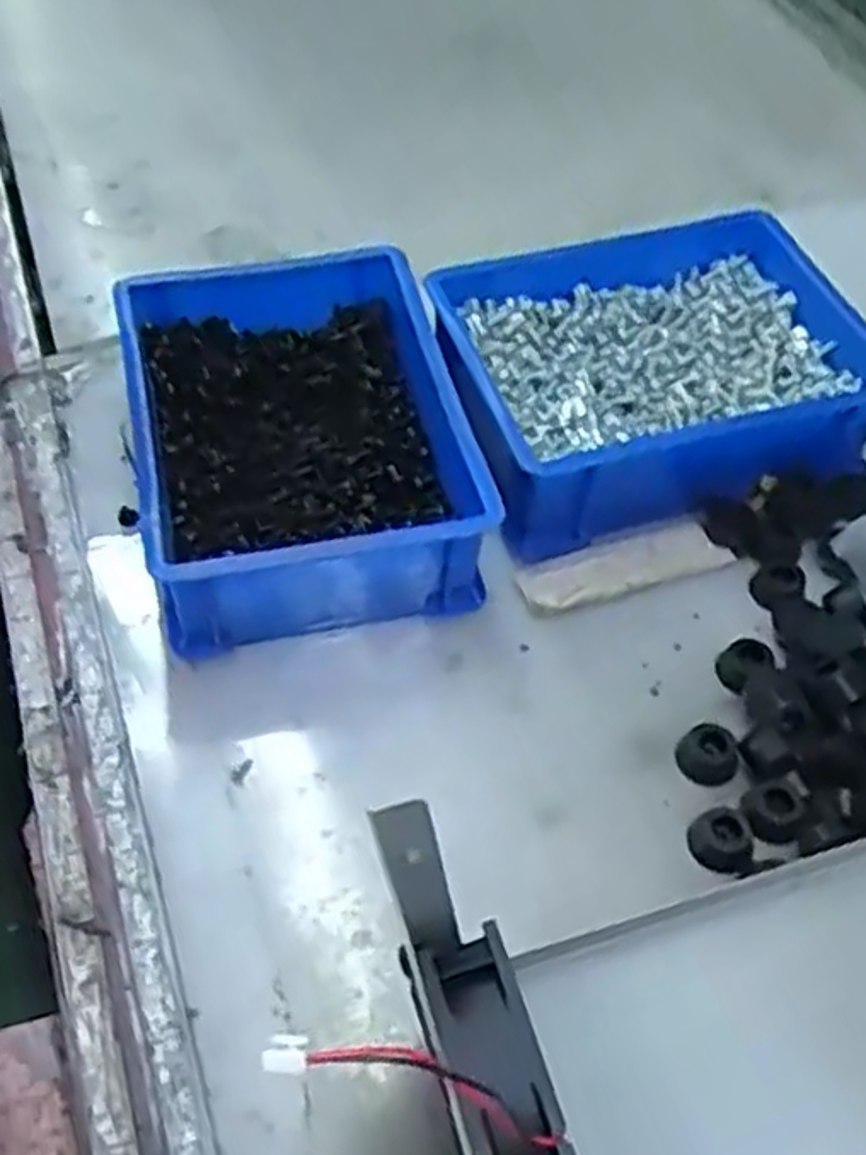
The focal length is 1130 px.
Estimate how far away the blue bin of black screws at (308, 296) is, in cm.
53.2
